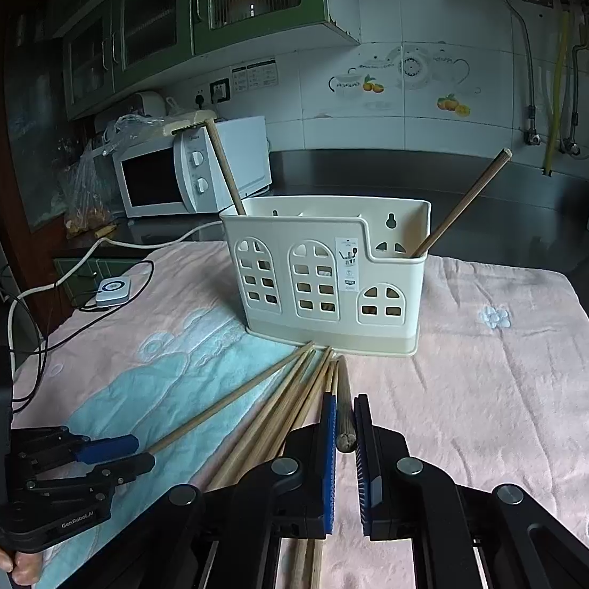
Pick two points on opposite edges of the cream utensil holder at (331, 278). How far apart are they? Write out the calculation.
Real size ≈ 15.2 cm
Edges: (319, 345), (327, 197)
Apparent size = sqrt((327 - 319)^2 + (345 - 197)^2) = 148 px
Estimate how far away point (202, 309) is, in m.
0.421
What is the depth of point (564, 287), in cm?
41.4
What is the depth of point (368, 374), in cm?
31.1
